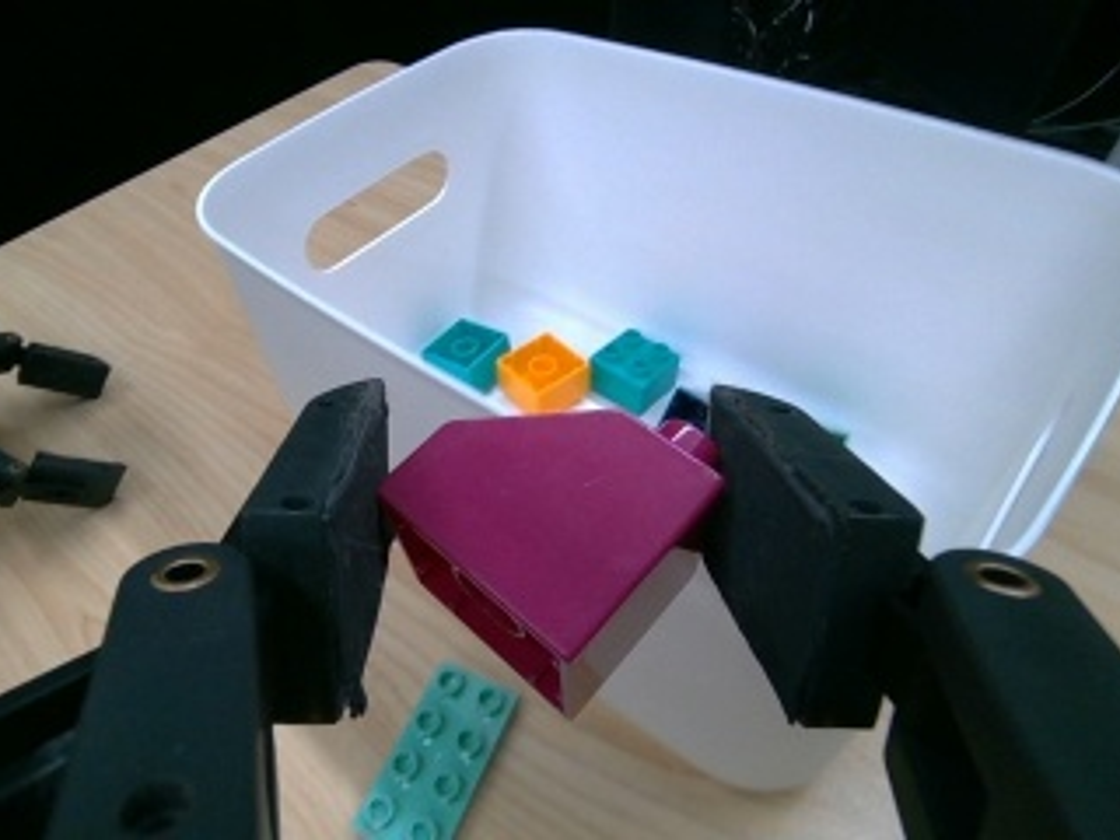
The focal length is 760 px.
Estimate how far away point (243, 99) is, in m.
0.896
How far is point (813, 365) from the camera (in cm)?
32.8
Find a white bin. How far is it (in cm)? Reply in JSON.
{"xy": [971, 229], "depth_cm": 25.2}
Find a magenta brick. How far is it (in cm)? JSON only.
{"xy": [561, 523], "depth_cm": 9.3}
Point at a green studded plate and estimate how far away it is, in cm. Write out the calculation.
Location: (439, 754)
Edge pixels: (395, 743), (477, 784)
Size in pixels = √((477 - 395)² + (784 - 743)²) = 92 px
Real size ≈ 3.1 cm
Depth = focal length × real size / size in pixels = 760 × 3.1 / 92 = 25.6 cm
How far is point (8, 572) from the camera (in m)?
0.341
